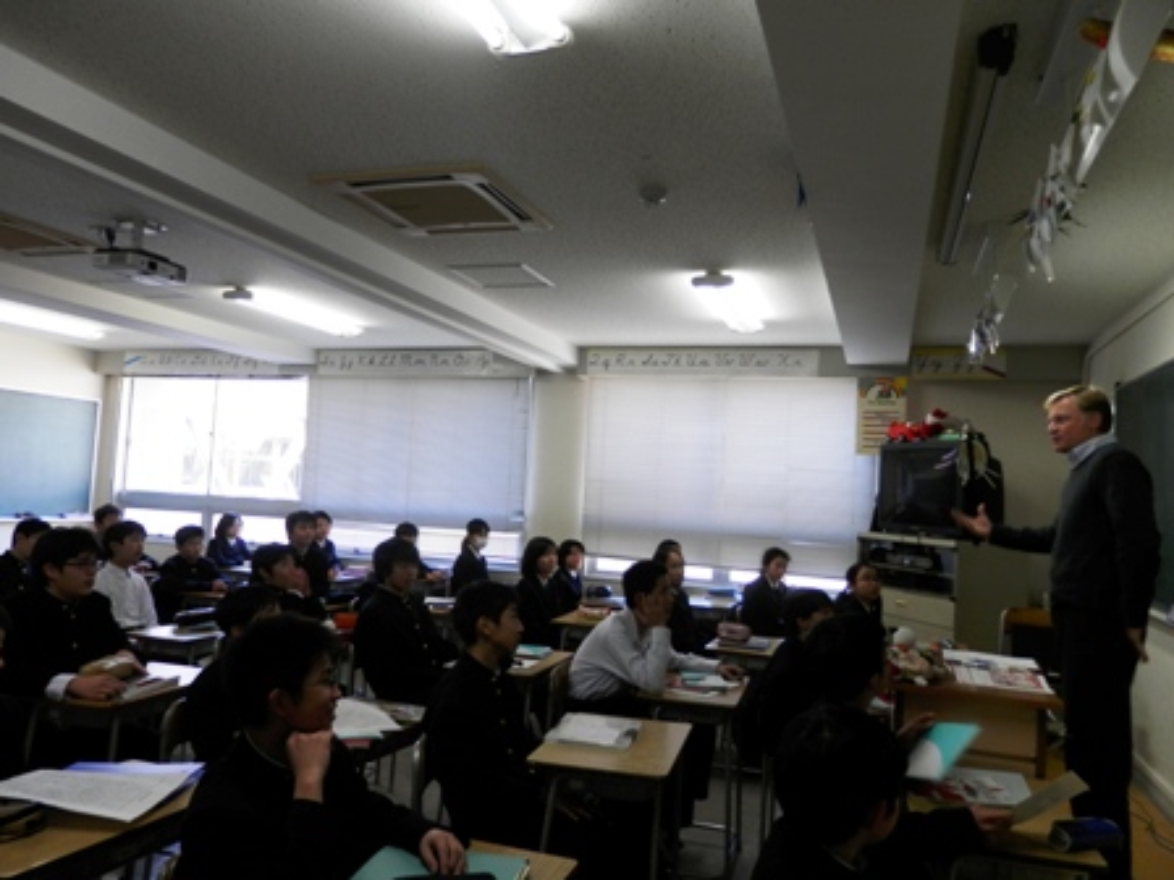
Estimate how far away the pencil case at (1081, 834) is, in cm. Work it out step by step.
Edges: (1048, 836), (1123, 832)
Actual span: about 18.1 cm
Apparent span = sqrt((1123 - 1048)^2 + (836 - 832)^2) = 75 px
Focal length: about 850 px
Depth = focal length * actual span / apparent span = 850 * 18.1 / 75 = 205.1 cm
